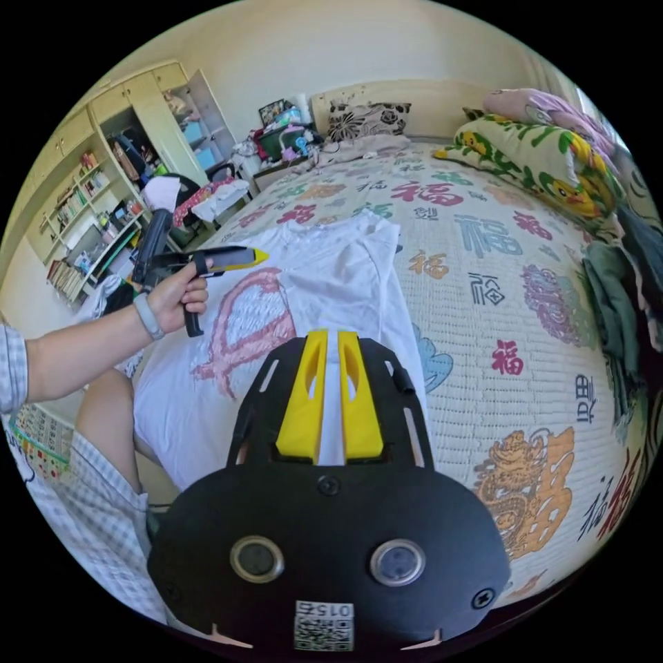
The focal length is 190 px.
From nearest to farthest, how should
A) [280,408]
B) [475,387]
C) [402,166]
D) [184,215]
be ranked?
[280,408], [475,387], [402,166], [184,215]

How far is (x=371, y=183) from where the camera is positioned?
2.073ft

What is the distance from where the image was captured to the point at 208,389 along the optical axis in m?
0.323

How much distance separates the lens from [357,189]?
0.620 meters

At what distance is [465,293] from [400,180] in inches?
24.97

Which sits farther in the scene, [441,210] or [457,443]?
[441,210]

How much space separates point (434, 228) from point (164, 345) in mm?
795

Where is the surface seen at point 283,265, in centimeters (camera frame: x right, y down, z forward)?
(-11.2, -17.5, 45.2)

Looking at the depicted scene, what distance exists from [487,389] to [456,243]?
1.029ft

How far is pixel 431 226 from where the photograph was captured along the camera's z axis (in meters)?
0.390

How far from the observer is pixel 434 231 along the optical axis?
37.8 cm

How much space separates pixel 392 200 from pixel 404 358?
0.520 metres

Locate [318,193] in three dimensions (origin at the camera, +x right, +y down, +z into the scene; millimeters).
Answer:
(-46, -617, 705)

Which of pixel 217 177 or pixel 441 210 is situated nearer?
pixel 441 210

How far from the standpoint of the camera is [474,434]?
18.0 centimetres

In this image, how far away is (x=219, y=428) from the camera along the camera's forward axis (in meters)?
0.275

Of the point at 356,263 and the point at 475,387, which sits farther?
the point at 356,263

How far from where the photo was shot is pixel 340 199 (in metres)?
0.597

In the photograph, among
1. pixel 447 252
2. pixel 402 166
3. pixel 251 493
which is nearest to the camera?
pixel 251 493

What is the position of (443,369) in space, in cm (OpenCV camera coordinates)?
(15.3, 4.3, 23.3)

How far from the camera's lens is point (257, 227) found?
664 mm

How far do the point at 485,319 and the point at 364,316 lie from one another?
19.7cm

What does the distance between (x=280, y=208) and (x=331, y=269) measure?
1.855 ft
